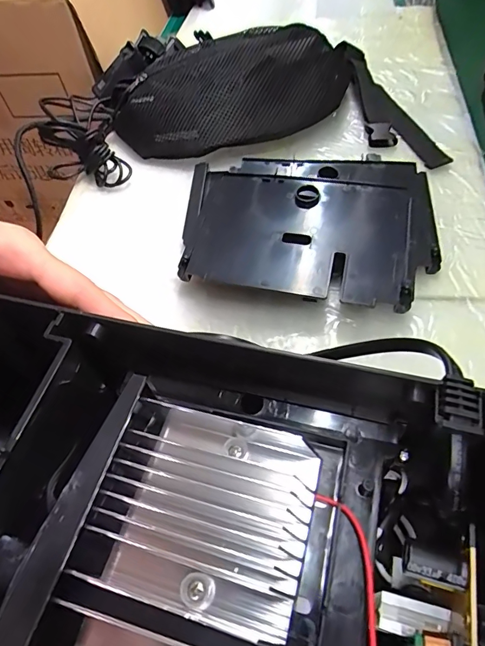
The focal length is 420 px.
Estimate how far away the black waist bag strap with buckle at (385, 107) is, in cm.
48.0
